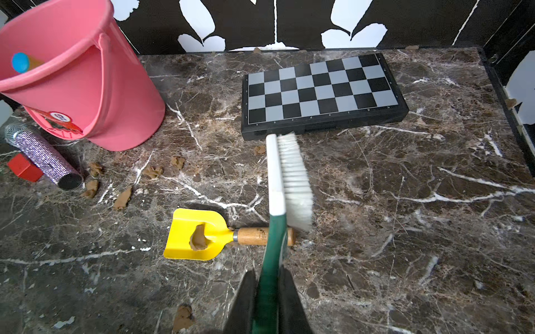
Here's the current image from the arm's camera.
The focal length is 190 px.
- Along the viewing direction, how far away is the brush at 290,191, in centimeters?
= 12
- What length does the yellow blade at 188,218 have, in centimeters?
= 10
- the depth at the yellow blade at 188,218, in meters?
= 0.29
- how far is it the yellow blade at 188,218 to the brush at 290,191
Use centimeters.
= 23
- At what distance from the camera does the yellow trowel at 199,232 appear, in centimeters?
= 28
